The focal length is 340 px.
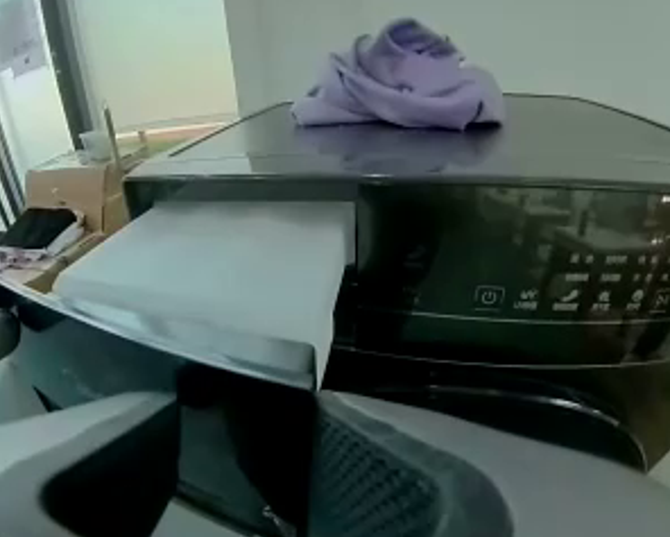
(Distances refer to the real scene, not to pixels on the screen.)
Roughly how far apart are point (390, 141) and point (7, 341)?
29.1 cm

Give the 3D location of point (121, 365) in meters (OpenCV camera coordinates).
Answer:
(-0.072, 0.036, 0.101)

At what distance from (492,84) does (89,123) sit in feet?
5.600

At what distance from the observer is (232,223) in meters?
0.228

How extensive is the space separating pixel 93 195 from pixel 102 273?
1.089 m

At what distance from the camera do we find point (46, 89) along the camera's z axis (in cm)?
117.6

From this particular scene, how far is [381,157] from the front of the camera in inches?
9.28

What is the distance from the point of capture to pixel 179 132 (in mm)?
1270

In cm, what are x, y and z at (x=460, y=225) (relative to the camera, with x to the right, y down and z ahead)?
(7.6, -2.5, 20.5)

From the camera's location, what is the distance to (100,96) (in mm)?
1203

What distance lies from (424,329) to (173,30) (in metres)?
1.419

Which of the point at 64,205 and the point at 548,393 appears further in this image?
the point at 64,205

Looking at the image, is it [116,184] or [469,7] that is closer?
[469,7]

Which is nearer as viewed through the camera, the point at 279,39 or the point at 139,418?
the point at 139,418

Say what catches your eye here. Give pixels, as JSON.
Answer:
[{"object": "panel", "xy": [250, 447]}]

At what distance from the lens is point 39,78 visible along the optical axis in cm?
114.1

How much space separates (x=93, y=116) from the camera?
4.113 feet

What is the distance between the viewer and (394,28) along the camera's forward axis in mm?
300
